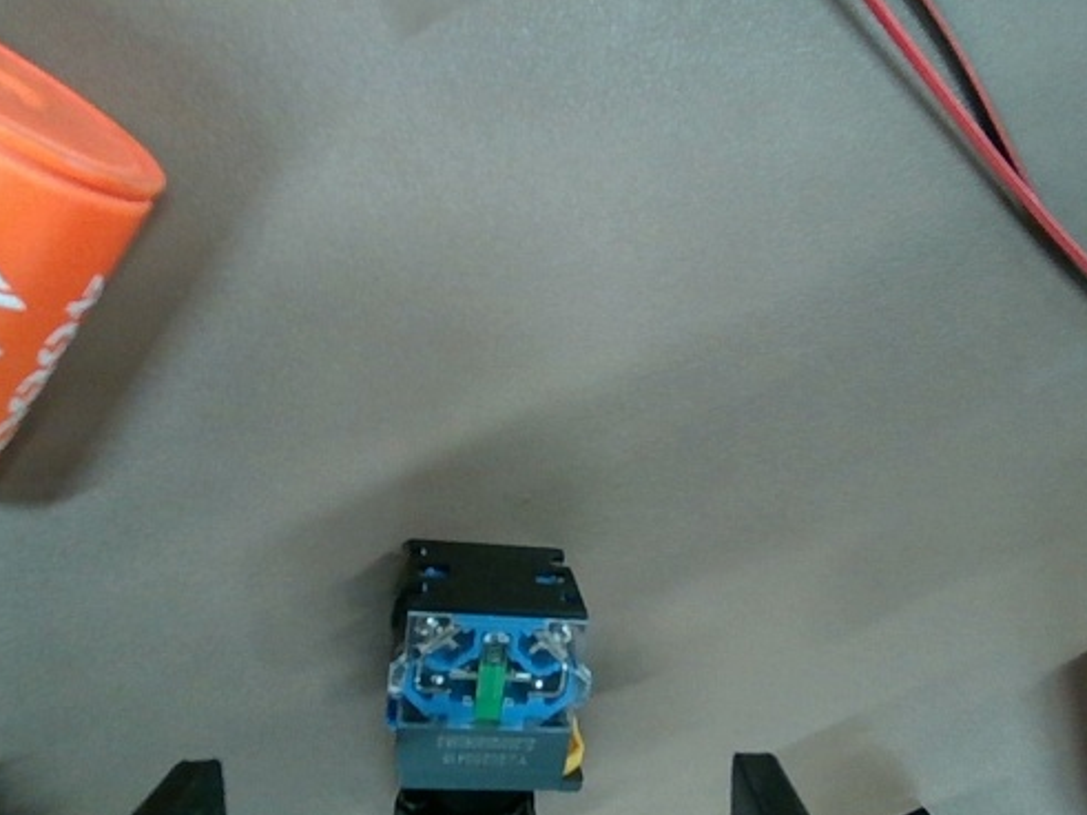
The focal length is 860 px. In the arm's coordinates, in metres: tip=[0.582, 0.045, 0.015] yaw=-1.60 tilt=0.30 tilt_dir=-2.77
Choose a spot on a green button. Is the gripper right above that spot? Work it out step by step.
Green button: pixel (481, 765)
Where the gripper would land: (484, 774)
Offset right in the image: about -0.001 m
Offset up in the image: about 0.005 m
Image right, in the arm's axes = (cos(yaw), sin(yaw)) = (cos(-1.60), sin(-1.60)) = (-0.029, -1.000)
Image up, in the arm's axes = (-sin(yaw), cos(yaw)) = (1.000, -0.029)
Move = offset right * image right + offset up * image up = -0.001 * (-0.029, -1.000) + 0.005 * (1.000, -0.029) = (0.005, 0.001) m
New position = tip + move = (0.582, 0.045) + (0.005, 0.001) = (0.587, 0.046) m
Length of the move = sqrt(0.005^2 + 0.001^2) = 0.005 m
Lined up (within 0.02 m)? 0.005 < 0.02, so yes
